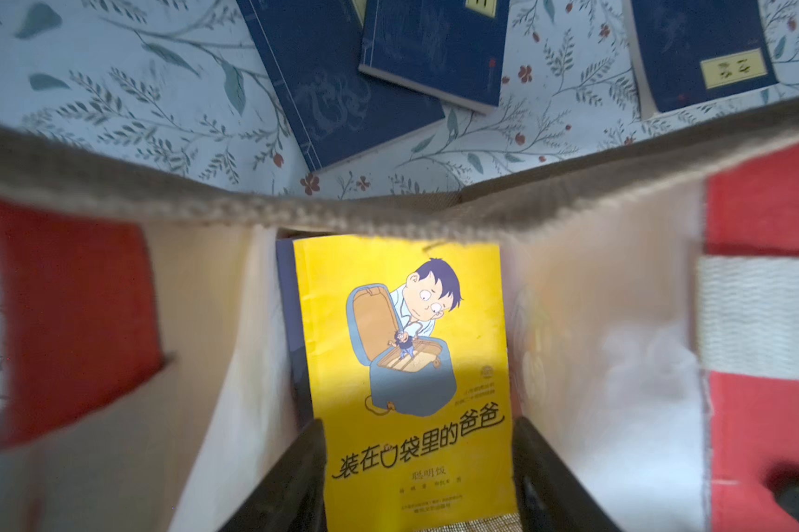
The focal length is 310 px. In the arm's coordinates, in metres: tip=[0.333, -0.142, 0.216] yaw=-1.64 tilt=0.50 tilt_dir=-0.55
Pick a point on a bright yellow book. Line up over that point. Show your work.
Bright yellow book: pixel (402, 304)
Going straight down, the gripper lands at: (375, 337)
Offset right in the image ≈ 0.017 m
Offset up in the image ≈ 0.020 m
Image right, in the arm's axes = (cos(yaw), sin(yaw)) = (cos(-1.64), sin(-1.64)) = (-0.069, -0.998)
Image up, in the arm's axes = (-sin(yaw), cos(yaw)) = (0.998, -0.069)
Move = offset right × image right + offset up × image up = 0.017 × (-0.069, -0.998) + 0.020 × (0.998, -0.069) = (0.019, -0.018) m
New position = tip + move = (0.333, -0.142) + (0.019, -0.018) = (0.352, -0.160) m
Length of the move = √(0.019² + (-0.018)²) = 0.026 m
Lined up before moving (within 0.02 m)? 0.026 ≥ 0.02, so no
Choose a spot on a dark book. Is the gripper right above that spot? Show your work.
Dark book: pixel (436, 21)
Going straight down, the gripper lands at: (375, 337)
Offset right in the image ≈ 0.063 m
Offset up in the image ≈ 0.239 m
Image right, in the arm's axes = (cos(yaw), sin(yaw)) = (cos(-1.64), sin(-1.64)) = (-0.069, -0.998)
Image up, in the arm's axes = (-sin(yaw), cos(yaw)) = (0.998, -0.069)
Move = offset right × image right + offset up × image up = 0.063 × (-0.069, -0.998) + 0.239 × (0.998, -0.069) = (0.234, -0.079) m
New position = tip + move = (0.333, -0.142) + (0.234, -0.079) = (0.567, -0.221) m
Length of the move = √(0.234² + (-0.079)²) = 0.247 m
Lined up (within 0.02 m)? 0.247 ≥ 0.02, so no
